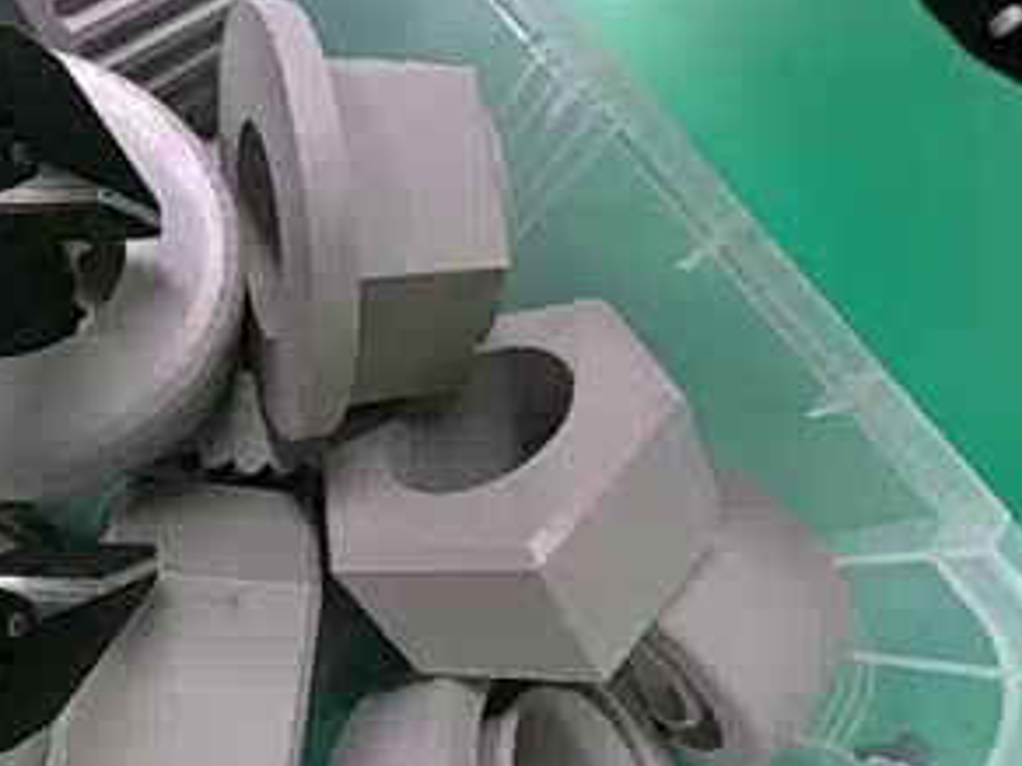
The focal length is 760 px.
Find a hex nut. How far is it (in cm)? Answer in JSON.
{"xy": [610, 571], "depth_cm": 15.8}
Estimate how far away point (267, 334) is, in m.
0.187
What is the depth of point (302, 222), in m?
0.140
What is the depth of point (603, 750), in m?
0.219
